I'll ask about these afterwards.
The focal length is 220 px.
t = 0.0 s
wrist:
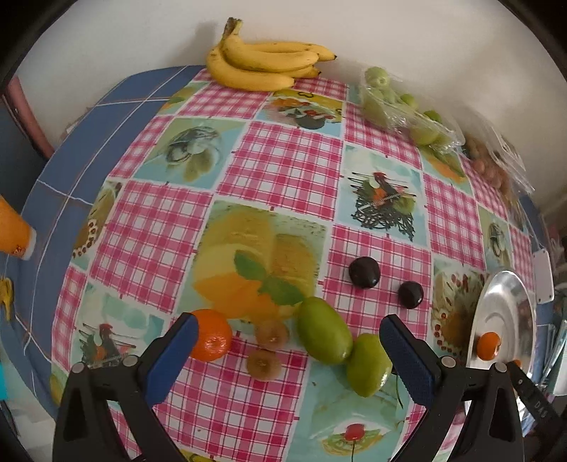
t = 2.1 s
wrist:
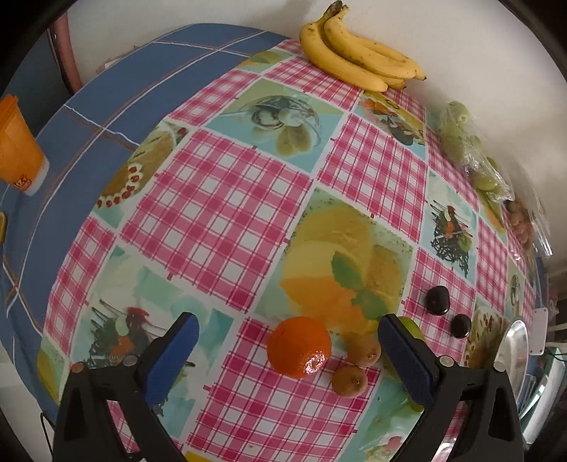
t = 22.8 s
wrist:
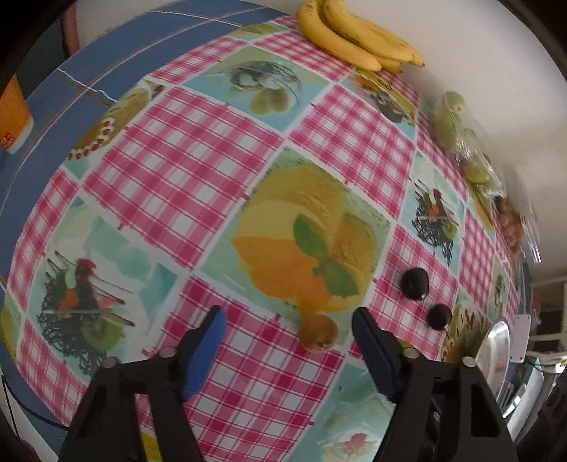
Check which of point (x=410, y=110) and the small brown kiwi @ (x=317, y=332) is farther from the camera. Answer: Point (x=410, y=110).
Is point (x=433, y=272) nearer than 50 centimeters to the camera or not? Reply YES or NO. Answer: YES.
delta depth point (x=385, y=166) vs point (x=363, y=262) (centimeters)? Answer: Around 2.7 centimeters.
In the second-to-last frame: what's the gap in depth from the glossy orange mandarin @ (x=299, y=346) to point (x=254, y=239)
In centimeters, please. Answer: Around 4.7 centimeters.
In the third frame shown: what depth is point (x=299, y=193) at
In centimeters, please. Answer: Around 15.5 centimeters.
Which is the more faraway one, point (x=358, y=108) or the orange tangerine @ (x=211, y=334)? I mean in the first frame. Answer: Point (x=358, y=108).
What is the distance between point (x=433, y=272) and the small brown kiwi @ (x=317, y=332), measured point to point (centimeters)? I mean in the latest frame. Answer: Around 15.0 centimeters.
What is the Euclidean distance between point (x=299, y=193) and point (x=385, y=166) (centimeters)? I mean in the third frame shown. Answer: Around 10.3 centimeters.
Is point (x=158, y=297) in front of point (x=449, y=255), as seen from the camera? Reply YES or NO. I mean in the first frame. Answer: YES.
